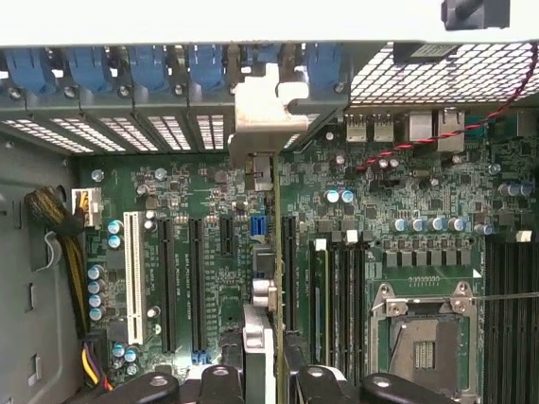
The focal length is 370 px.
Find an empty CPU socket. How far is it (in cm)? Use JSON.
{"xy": [423, 346], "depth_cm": 25.7}
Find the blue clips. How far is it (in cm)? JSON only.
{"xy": [92, 65], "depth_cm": 12.5}
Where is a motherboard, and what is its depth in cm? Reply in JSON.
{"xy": [220, 194], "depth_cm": 25.0}
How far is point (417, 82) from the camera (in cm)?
18.2
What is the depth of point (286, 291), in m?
0.252
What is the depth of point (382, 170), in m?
0.250
